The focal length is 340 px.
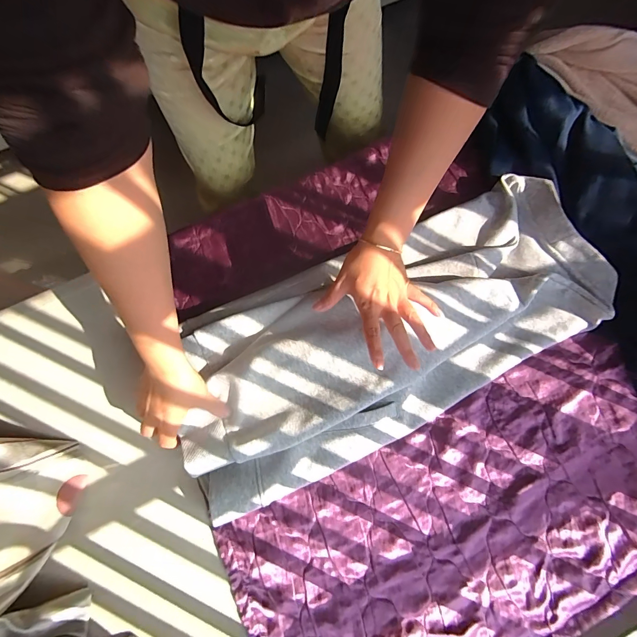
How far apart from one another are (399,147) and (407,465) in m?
0.407

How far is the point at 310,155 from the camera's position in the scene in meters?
1.043

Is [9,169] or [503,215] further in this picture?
[9,169]

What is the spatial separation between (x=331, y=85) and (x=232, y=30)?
0.614 feet

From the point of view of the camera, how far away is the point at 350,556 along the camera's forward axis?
0.450 metres

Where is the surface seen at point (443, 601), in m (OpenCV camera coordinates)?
(0.159, 0.362, 0.436)

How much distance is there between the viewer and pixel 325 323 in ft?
1.571

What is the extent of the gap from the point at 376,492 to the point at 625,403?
15.38 inches

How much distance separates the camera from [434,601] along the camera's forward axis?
43.6 centimetres

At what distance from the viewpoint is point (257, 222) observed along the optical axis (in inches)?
22.56

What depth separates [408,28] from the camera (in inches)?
25.83

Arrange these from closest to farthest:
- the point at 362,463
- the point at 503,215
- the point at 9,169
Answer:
the point at 362,463 → the point at 503,215 → the point at 9,169

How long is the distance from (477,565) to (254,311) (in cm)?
45.0

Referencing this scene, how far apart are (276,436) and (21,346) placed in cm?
43.9

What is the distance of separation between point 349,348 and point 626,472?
0.421 meters

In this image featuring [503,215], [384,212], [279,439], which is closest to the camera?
[384,212]

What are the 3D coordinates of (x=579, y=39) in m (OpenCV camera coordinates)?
(0.449, -0.480, 0.586)

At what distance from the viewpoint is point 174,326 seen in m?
0.368

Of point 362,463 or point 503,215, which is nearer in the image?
point 362,463

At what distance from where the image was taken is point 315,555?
45.0 cm

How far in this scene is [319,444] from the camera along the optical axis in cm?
45.8

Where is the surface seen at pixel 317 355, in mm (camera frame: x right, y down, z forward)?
(-1, 50, 462)
